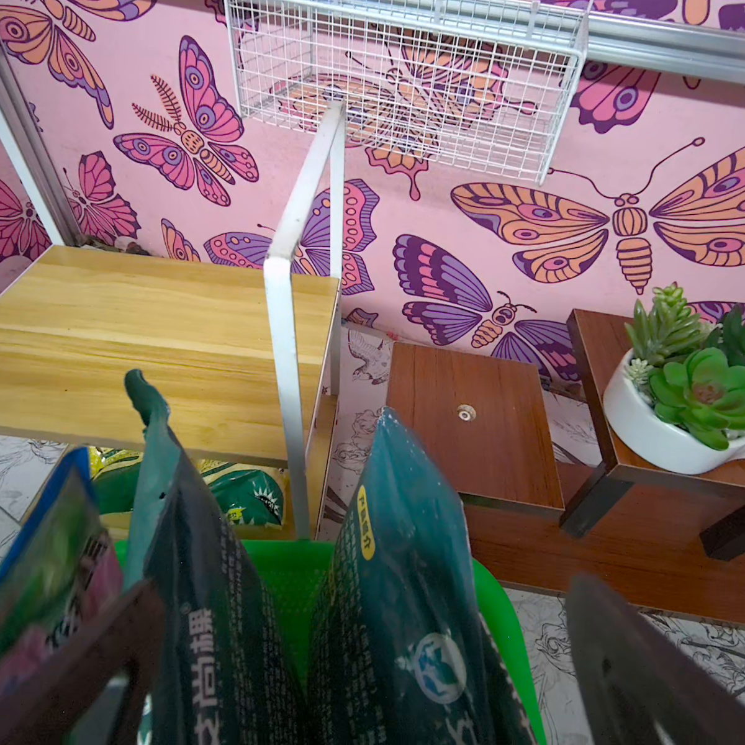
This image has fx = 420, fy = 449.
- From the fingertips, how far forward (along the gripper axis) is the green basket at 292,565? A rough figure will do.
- 7in.
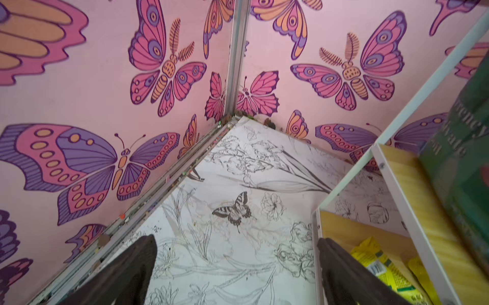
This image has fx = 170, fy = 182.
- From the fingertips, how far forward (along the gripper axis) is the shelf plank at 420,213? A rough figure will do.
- 2in.
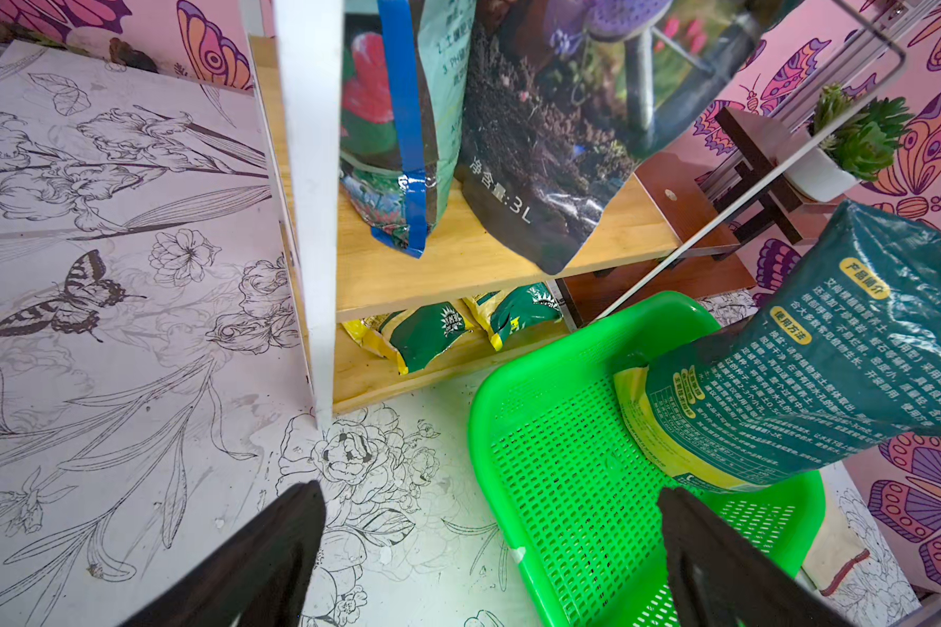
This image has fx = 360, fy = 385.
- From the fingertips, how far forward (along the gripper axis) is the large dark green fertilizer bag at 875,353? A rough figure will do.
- 5in.
